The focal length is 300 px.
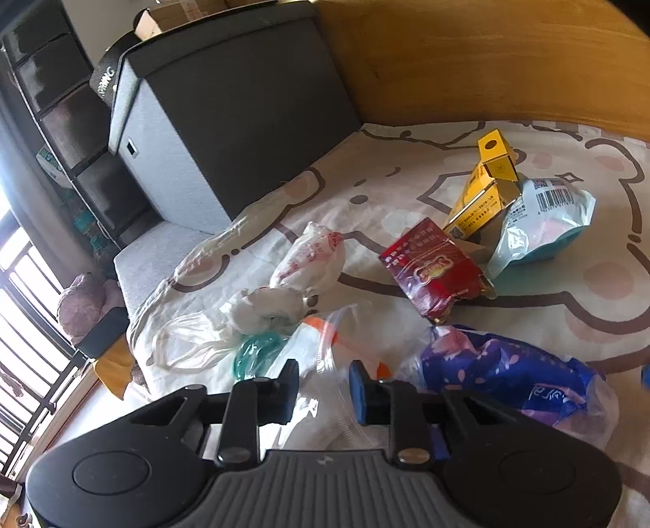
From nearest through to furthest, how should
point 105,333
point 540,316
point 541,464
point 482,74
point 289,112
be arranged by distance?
point 541,464, point 540,316, point 482,74, point 289,112, point 105,333

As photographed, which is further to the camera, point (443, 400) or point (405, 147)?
point (405, 147)

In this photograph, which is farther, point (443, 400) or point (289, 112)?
point (289, 112)

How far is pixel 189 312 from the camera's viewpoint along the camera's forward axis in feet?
1.13

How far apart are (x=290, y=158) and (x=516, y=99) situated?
0.40 m

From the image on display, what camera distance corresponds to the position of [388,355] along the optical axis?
0.667 ft

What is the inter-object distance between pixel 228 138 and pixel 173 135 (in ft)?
0.28

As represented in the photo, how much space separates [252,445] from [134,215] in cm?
116.7

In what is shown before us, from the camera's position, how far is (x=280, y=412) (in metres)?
0.10

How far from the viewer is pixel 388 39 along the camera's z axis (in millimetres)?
381

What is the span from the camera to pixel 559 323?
158 millimetres

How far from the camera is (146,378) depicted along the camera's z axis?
0.988ft

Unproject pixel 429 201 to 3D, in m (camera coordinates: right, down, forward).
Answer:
(0.121, -0.109, 0.320)

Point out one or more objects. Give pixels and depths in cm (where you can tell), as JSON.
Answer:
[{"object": "pale teal pouch", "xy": [540, 223], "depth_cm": 16.3}, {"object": "see-through zip bag", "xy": [321, 366]}, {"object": "red wrapper", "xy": [435, 268], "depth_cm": 20.1}, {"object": "yellow carton", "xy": [484, 195], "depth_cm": 20.5}, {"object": "bed", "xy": [406, 195], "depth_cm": 34.7}, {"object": "purple flowered packet", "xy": [508, 378], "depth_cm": 11.9}]

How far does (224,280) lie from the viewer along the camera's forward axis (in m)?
0.37

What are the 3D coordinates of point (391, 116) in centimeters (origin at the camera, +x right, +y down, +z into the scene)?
(13.3, -35.7, 51.5)

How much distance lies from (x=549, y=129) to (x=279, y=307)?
46.1 cm

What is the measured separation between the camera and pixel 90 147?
73.6cm
